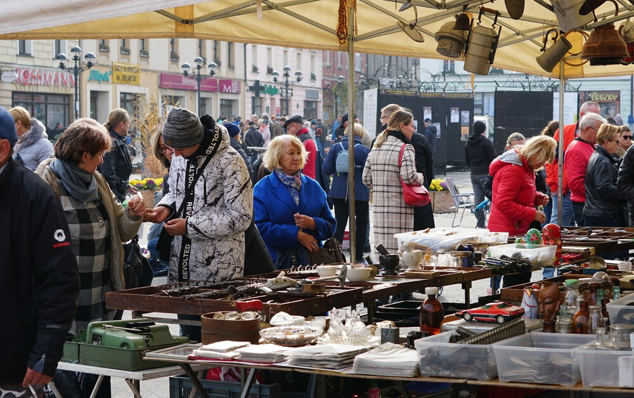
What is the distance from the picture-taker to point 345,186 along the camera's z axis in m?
10.3

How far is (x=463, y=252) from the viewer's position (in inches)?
216

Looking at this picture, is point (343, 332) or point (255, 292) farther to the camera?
point (255, 292)

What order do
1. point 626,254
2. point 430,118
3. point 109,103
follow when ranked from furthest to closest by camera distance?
point 109,103 → point 430,118 → point 626,254

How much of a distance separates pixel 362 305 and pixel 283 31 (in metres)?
2.58

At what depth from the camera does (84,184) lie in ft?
14.5

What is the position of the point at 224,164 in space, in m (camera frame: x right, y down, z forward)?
(-0.51, -0.19, 4.73)

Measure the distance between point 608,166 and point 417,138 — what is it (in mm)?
1915

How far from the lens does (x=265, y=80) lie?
51.2 m

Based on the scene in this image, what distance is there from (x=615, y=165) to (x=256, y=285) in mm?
5042

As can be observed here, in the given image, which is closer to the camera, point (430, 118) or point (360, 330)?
point (360, 330)

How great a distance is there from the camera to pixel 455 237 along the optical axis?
5.95 m

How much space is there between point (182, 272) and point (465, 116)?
24326mm

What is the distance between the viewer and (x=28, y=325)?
2.96 m

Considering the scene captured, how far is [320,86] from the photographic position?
5744 centimetres

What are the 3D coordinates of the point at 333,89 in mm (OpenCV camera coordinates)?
(989, -6422, 50500)

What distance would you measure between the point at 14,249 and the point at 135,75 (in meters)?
38.1

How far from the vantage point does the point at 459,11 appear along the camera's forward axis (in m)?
6.38

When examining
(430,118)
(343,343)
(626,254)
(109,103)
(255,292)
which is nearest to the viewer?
(343,343)

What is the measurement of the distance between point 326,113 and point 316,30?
51.4m

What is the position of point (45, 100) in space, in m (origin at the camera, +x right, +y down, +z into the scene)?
(-11.49, -4.16, 36.28)

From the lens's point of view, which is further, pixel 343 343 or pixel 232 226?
pixel 232 226

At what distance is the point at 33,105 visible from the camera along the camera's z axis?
35.8 metres
